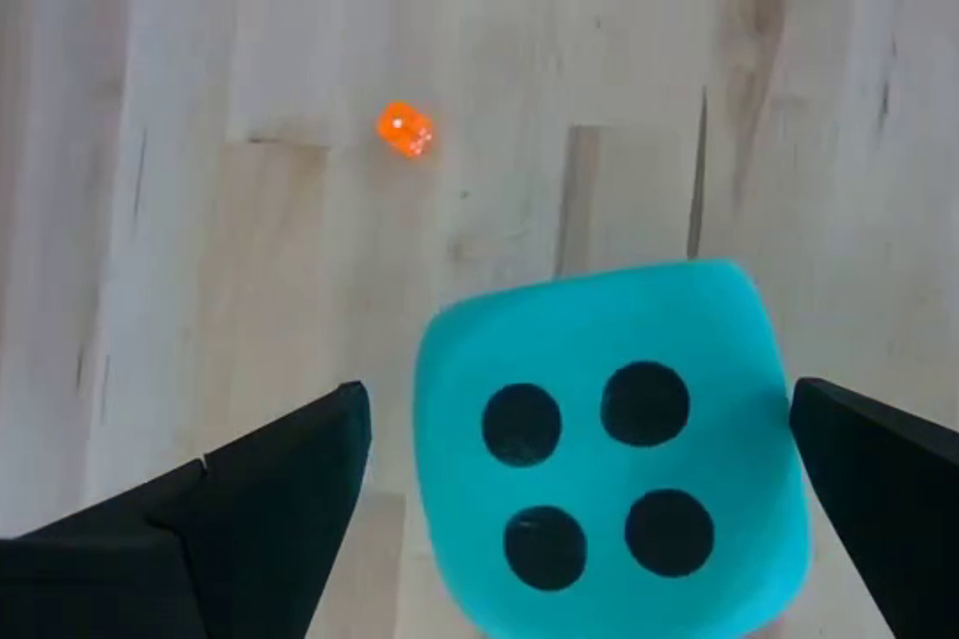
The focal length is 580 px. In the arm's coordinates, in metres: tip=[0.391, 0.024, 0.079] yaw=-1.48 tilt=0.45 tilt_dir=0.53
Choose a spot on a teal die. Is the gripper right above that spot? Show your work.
Teal die: pixel (606, 453)
Where the gripper would land: (602, 412)
Gap right in the picture: about 0.001 m
Gap up in the picture: about -0.007 m
Picture right, in the arm's axes = (cos(yaw), sin(yaw)) = (cos(-1.48), sin(-1.48)) = (0.091, -0.996)
Picture up, in the arm's axes = (-sin(yaw), cos(yaw)) = (0.996, 0.091)
Move = gap right * picture right + gap up * picture up = 0.001 * (0.091, -0.996) + (-0.007) * (0.996, 0.091) = (-0.007, -0.002) m
Target = tip + move = (0.391, 0.024) + (-0.007, -0.002) = (0.384, 0.022) m
Distance to move = sqrt((-0.007)^2 + (-0.002)^2) = 0.007 m
Lined up (within 0.02 m)? 0.007 < 0.02, so yes
